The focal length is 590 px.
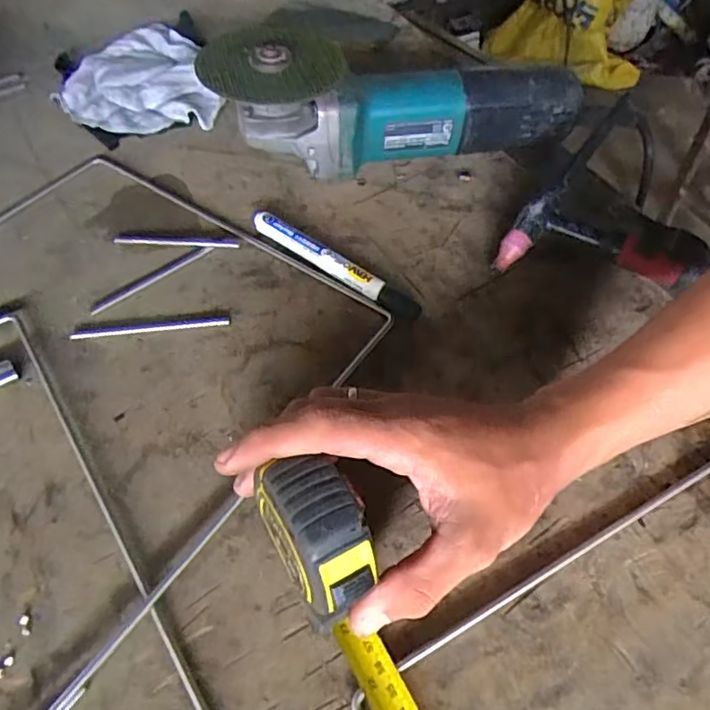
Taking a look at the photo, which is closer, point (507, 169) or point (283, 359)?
point (283, 359)

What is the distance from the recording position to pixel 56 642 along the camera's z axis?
0.272 m

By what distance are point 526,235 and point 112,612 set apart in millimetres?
333

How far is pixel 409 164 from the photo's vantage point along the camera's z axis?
480 mm

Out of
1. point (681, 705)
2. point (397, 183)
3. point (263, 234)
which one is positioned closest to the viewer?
point (681, 705)

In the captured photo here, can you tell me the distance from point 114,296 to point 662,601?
36.6cm

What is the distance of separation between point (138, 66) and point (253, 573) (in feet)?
1.499

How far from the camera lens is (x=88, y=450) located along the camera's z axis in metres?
0.330

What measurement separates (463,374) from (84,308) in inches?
9.89

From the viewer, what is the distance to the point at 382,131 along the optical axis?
44.3 cm

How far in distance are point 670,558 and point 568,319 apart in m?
0.158

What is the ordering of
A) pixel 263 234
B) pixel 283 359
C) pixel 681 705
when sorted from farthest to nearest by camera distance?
pixel 263 234 > pixel 283 359 > pixel 681 705

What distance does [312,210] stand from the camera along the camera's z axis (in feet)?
1.477

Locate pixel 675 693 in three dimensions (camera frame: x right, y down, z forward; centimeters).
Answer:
(14.1, 14.9, 25.8)

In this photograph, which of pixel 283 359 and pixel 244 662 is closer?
pixel 244 662

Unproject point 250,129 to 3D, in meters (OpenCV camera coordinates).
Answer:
(-0.075, -0.161, 0.421)

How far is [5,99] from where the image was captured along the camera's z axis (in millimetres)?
531

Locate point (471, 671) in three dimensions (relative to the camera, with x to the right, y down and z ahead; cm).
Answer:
(5.3, 14.2, 26.4)

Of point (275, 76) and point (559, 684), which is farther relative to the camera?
point (275, 76)

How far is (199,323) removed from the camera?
380 mm

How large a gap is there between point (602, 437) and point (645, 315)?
6.21 inches

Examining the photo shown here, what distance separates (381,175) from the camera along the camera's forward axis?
47.4cm

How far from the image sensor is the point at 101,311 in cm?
38.7
